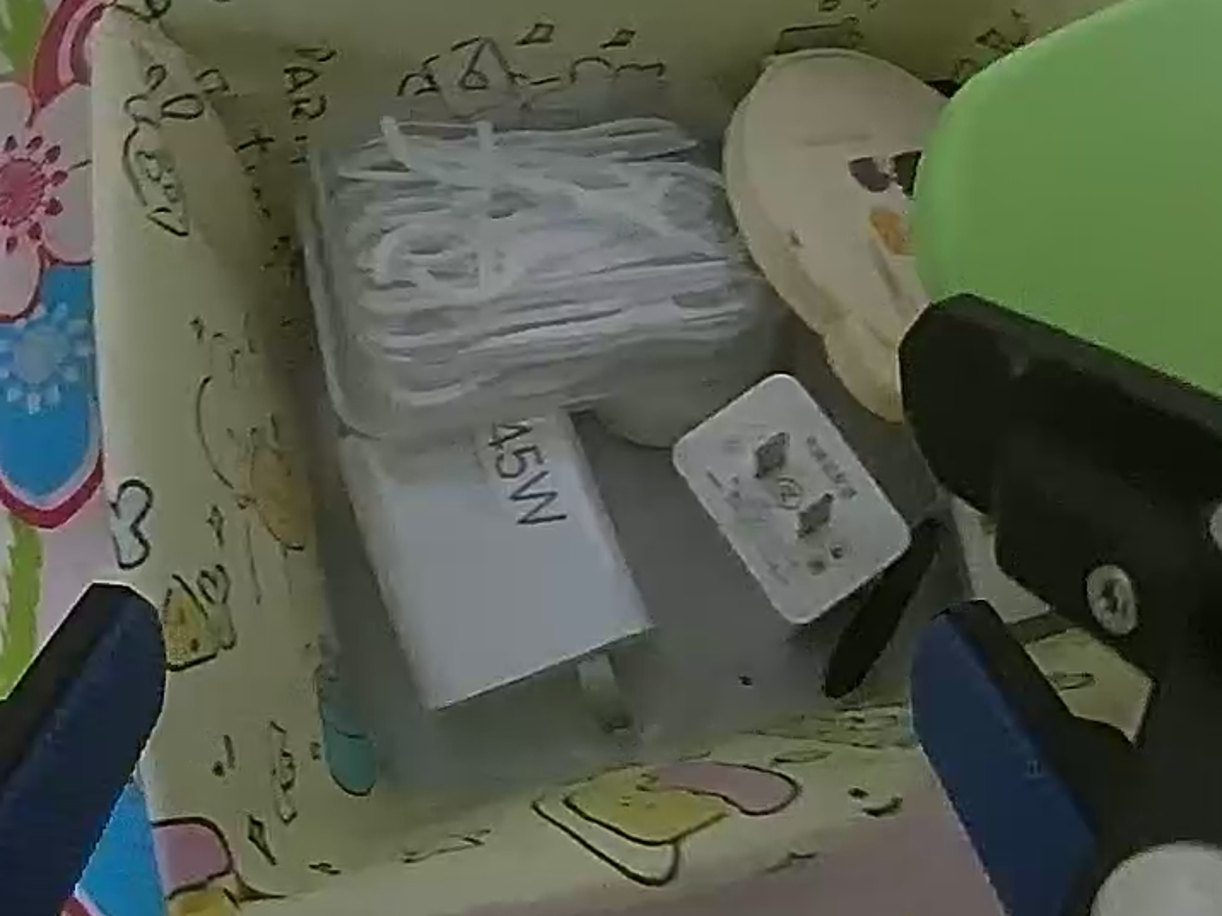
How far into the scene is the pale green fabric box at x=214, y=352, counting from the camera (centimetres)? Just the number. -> 16.6
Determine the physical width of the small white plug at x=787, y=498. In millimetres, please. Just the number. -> 27
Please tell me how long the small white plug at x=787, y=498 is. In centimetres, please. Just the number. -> 4.0
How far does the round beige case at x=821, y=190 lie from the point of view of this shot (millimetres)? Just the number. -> 187
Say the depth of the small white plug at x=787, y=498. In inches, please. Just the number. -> 6.9
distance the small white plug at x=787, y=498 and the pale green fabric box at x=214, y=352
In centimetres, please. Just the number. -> 9.9
